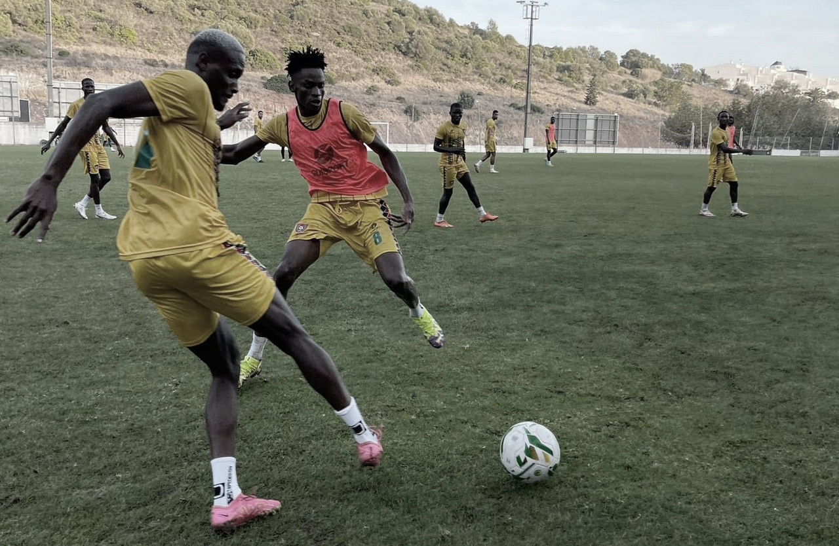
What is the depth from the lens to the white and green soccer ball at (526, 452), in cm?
329.3
